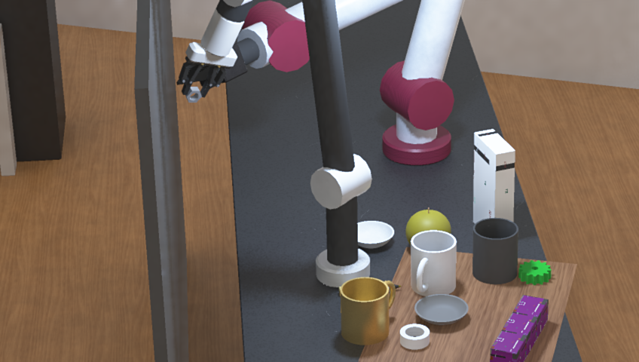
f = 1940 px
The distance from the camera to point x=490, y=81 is 5.78m.
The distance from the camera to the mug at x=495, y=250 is 3.32m.
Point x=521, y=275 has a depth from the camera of 3.35m.
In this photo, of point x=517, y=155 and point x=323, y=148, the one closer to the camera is point x=323, y=148.
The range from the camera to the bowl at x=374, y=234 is 3.51m.
